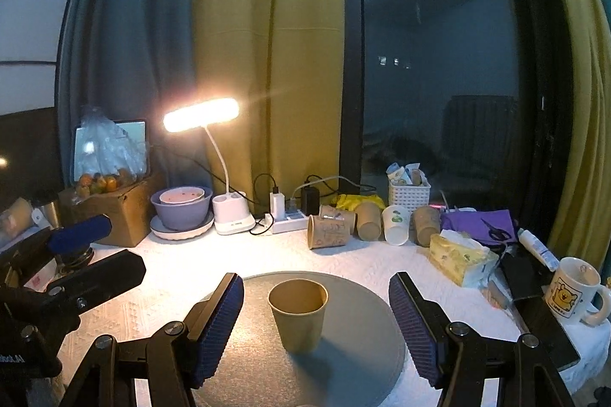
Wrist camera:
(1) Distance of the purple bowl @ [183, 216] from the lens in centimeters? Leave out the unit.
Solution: 58.1
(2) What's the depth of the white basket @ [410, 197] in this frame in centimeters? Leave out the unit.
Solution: 62.2
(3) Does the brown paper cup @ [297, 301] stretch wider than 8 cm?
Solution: nope
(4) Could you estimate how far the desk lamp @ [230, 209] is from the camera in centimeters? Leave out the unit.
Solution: 65.1
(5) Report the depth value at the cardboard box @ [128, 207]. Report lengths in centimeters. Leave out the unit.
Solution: 49.5
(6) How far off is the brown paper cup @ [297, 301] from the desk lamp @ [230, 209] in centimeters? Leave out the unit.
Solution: 40.0
